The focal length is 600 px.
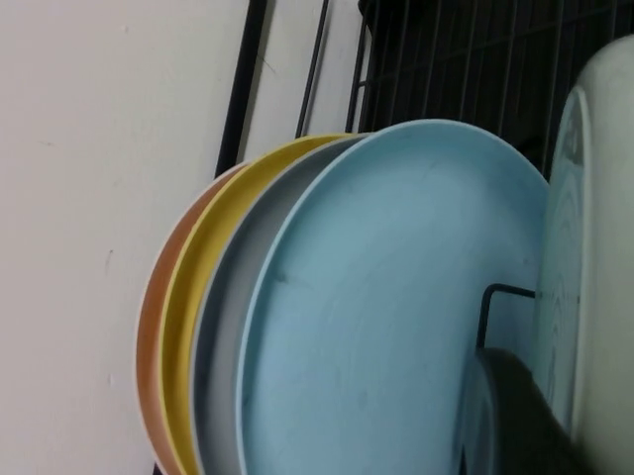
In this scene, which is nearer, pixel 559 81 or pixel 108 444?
pixel 108 444

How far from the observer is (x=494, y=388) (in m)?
0.095

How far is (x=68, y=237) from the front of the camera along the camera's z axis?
0.997 ft

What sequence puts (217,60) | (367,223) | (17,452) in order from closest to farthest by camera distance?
(367,223) → (17,452) → (217,60)

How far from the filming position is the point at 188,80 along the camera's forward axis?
345mm

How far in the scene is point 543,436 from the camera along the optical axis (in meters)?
0.082

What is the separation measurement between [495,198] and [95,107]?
0.206 meters

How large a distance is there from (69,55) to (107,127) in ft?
0.127

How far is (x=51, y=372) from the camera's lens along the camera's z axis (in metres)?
0.297

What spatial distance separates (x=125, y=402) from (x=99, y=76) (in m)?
0.173

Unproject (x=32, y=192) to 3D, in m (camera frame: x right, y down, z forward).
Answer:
(-0.137, -0.026, 0.294)

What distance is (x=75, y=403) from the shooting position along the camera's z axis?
0.998 ft

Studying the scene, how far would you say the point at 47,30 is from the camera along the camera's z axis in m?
0.299

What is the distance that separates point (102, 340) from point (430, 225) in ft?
0.592

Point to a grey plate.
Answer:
(220, 328)

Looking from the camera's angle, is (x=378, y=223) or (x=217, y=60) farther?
(x=217, y=60)

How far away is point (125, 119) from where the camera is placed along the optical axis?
0.322m

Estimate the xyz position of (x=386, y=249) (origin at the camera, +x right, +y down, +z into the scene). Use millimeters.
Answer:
(29, 2, 239)
